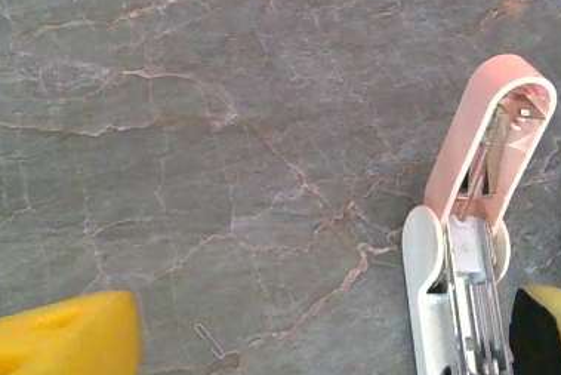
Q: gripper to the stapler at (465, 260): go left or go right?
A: Should be right.
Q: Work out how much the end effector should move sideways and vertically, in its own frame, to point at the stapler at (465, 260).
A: Shift 4.7 cm to the right and 5.6 cm down.
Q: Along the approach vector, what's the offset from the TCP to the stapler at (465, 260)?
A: That'd be 8.0 cm.
